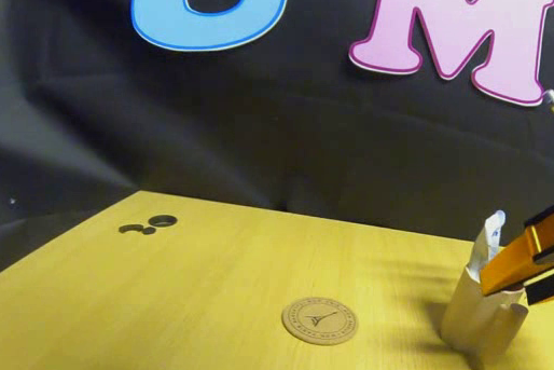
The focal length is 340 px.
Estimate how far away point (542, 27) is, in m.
0.39
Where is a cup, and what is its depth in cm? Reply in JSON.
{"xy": [476, 324], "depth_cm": 32.6}
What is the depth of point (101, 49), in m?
0.46
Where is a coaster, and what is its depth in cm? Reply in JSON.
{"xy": [319, 320], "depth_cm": 38.9}
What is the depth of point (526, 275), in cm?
24.4
